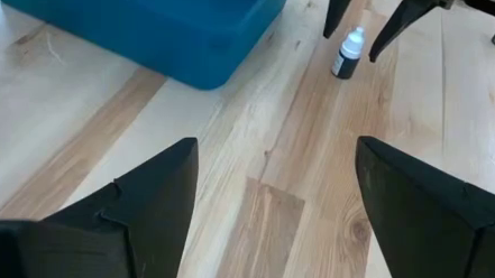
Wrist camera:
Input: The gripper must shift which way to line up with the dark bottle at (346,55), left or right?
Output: right
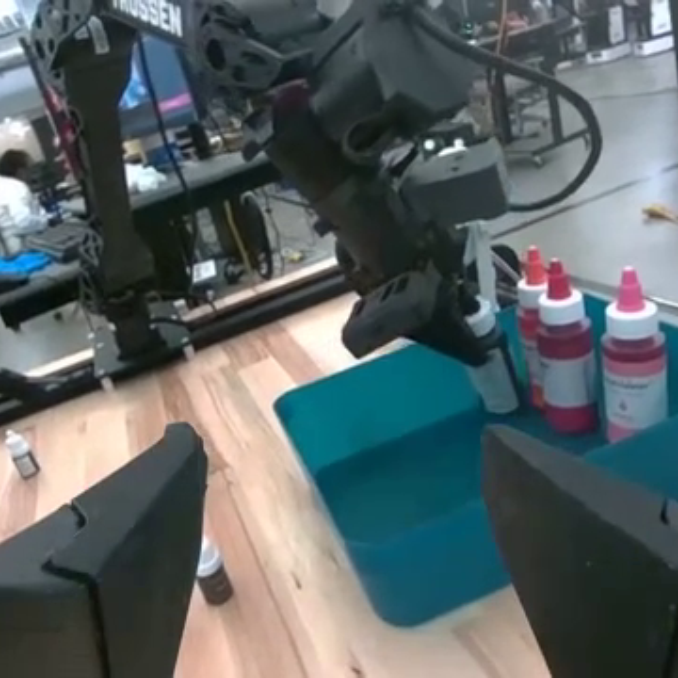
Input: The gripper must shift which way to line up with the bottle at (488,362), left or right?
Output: right
